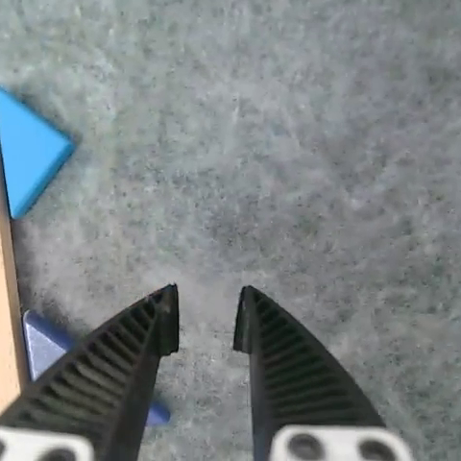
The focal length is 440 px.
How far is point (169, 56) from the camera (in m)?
0.167
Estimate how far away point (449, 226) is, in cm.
17.1
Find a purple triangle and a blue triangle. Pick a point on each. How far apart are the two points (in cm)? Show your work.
Purple triangle: pixel (42, 345), depth ≈ 16.2 cm
Blue triangle: pixel (27, 148), depth ≈ 15.9 cm
Offset across the image ≈ 7.2 cm
Depth offset = 16.2 - 15.9 = 0.3 cm
Total distance = sqrt(offset across the image^2 + depth offset^2) = sqrt(7.2^2 + 0.3^2) = 7.2 cm
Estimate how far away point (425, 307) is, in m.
0.173
